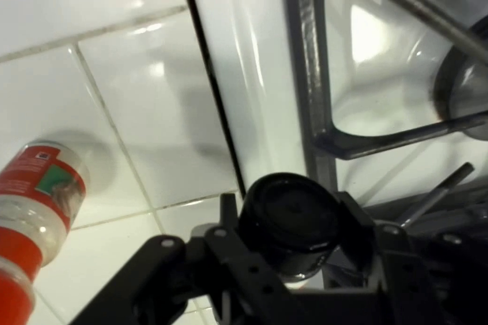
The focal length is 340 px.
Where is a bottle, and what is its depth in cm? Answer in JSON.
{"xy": [27, 188], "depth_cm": 16.1}
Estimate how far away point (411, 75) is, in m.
0.22
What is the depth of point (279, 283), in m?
0.09
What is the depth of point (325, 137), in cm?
20.8
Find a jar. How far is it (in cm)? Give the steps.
Position in the image: (292, 209)
Edge pixels: (253, 183), (327, 258)
Span in pixels = √((327 - 253)² + (258 - 183)²) = 105 px
True span ≈ 4.5 cm
Depth = focal length × true span / span in pixels = 340 × 4.5 / 105 = 14.6 cm
